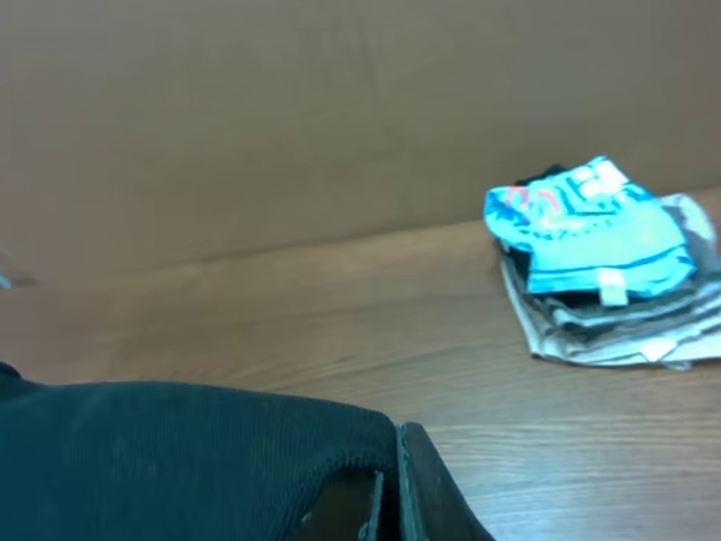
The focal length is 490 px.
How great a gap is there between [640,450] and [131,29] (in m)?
0.821

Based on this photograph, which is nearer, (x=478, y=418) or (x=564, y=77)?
(x=478, y=418)

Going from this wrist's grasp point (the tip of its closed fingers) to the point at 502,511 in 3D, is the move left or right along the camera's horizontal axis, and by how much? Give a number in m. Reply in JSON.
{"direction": "right", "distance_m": 0.155}

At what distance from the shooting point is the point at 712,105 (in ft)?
2.216

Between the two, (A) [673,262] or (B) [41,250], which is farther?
(B) [41,250]

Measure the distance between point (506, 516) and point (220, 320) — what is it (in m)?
0.557

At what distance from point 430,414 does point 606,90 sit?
0.518 metres

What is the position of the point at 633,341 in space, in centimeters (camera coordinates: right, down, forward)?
(34.9, 9.1, 60.1)

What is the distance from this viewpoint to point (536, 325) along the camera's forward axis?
25.88 inches

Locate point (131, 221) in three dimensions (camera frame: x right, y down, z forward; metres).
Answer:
(-0.421, -0.090, 0.924)

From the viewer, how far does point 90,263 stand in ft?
3.358

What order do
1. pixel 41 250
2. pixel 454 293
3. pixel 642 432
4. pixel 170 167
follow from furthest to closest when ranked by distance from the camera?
pixel 41 250 → pixel 170 167 → pixel 454 293 → pixel 642 432

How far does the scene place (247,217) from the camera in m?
0.896

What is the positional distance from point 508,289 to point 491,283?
3.1cm

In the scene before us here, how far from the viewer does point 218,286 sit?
92.9cm

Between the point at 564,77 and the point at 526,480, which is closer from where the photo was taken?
the point at 526,480

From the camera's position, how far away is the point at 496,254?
0.793 meters

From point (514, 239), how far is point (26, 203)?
84.9 cm

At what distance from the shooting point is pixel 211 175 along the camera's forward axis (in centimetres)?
82.9

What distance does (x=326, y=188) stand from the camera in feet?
2.748

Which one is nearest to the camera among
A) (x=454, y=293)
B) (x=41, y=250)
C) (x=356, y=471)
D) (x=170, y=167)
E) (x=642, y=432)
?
(x=356, y=471)

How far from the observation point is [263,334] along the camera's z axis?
819 millimetres

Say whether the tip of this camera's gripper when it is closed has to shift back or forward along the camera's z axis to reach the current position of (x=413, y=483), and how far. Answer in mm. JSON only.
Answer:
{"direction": "back", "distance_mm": 28}

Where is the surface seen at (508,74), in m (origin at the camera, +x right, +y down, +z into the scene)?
(0.208, -0.274, 0.666)

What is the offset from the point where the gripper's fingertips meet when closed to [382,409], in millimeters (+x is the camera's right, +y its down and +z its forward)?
(25, 155, 572)

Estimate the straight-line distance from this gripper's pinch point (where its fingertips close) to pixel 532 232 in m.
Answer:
0.564

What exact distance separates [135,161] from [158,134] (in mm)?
76
